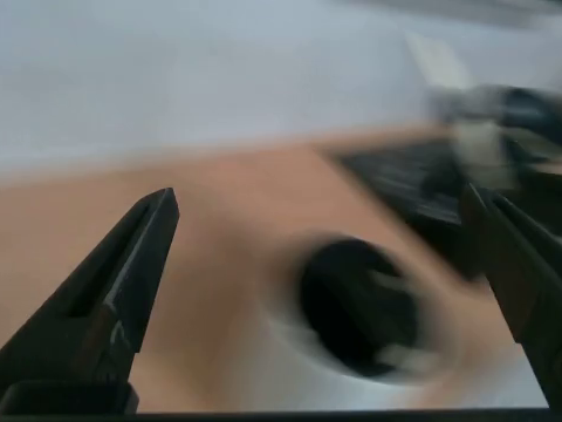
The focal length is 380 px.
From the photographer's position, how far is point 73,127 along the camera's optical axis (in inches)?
23.95

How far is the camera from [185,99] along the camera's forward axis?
26.04 inches

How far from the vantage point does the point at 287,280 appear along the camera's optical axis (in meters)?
0.307

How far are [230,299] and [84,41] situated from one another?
1.268 ft

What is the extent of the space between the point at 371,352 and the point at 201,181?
0.485m

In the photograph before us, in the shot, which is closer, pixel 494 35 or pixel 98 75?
pixel 98 75

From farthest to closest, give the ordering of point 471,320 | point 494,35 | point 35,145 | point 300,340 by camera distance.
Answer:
point 494,35, point 35,145, point 471,320, point 300,340

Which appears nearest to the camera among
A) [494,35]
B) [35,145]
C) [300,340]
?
[300,340]

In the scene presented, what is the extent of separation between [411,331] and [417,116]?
823 mm

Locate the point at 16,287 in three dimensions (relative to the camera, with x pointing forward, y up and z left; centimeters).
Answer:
(44.5, -8.9, 30.4)

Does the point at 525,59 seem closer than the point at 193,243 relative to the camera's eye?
No

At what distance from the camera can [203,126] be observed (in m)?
0.714

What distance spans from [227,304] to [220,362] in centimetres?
8.9

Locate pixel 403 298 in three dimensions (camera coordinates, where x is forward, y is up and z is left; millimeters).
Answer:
(331, -77, -108)

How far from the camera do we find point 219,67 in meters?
0.620

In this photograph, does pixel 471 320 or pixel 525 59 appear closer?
pixel 471 320

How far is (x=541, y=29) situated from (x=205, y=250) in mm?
1076

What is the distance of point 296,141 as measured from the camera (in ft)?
2.684

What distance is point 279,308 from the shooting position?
0.291m

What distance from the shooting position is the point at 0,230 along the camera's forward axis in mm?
494

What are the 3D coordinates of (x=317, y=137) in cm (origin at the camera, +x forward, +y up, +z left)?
(85.1, 16.2, -8.2)

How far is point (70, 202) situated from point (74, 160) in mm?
105

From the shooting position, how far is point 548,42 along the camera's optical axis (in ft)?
3.500
